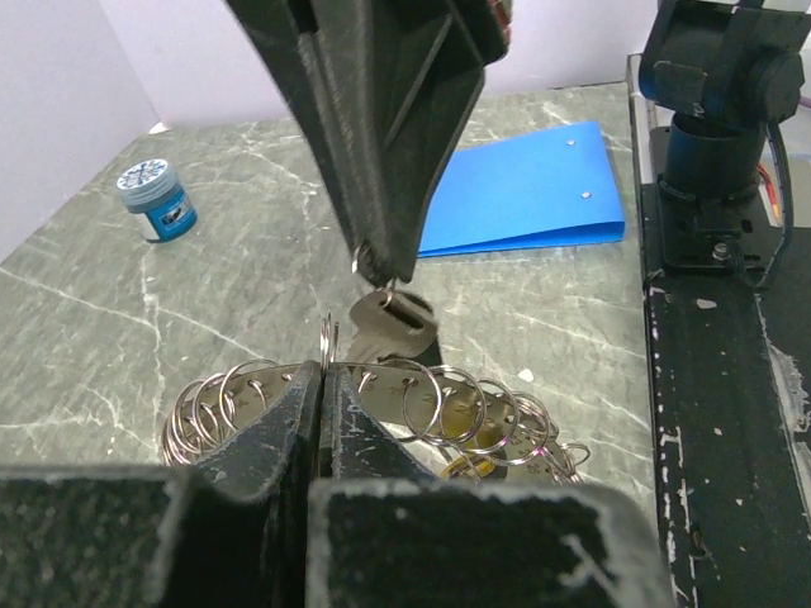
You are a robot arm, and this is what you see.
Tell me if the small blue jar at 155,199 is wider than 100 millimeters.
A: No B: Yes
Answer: A
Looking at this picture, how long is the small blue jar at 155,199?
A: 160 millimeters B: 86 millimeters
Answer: B
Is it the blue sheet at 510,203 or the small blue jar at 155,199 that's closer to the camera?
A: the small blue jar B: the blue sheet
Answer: B
